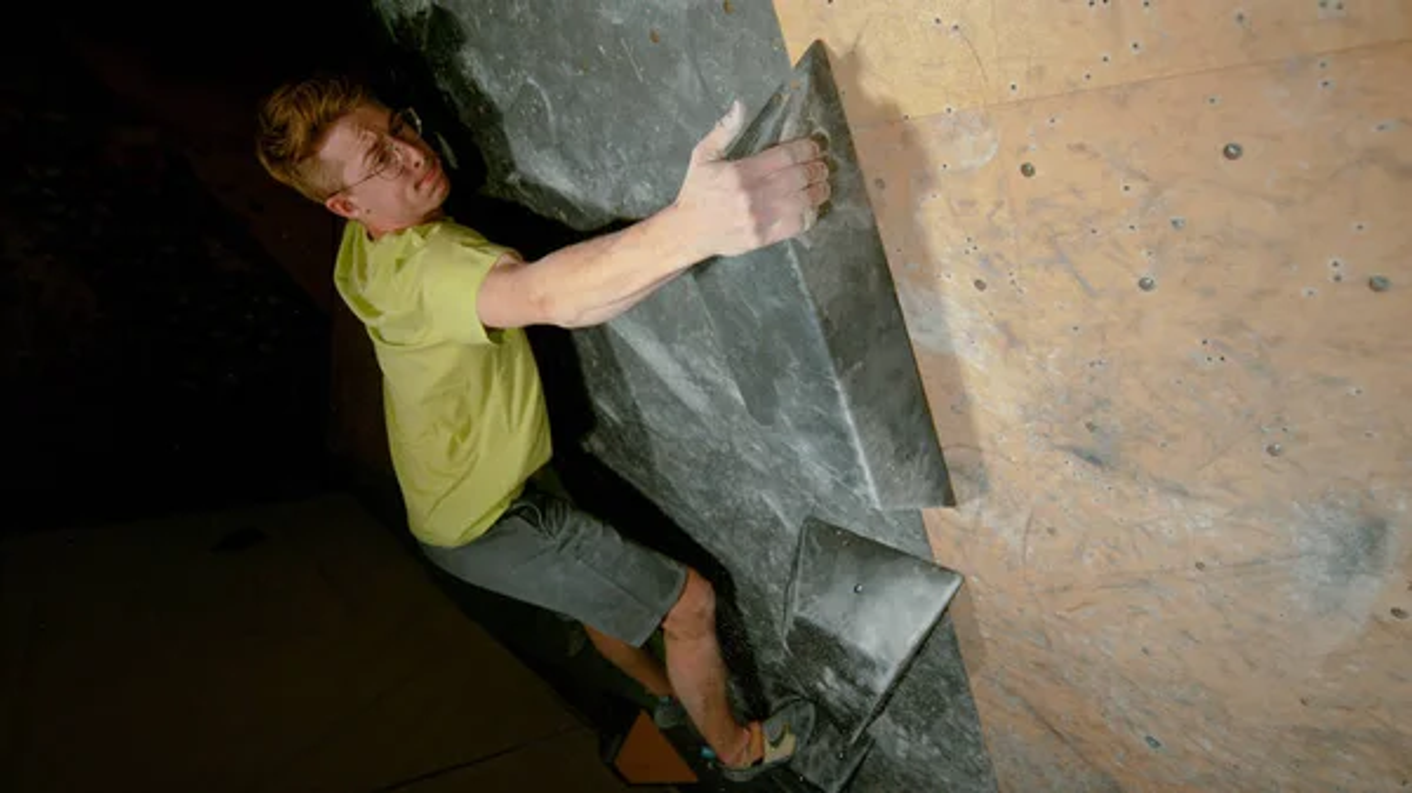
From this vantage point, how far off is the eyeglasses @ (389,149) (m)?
1.321 meters.
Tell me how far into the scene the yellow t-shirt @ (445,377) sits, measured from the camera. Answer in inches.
53.4 inches.
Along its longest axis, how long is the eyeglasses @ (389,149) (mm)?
170 millimeters.
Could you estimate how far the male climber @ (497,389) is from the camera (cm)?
145.4 centimeters.
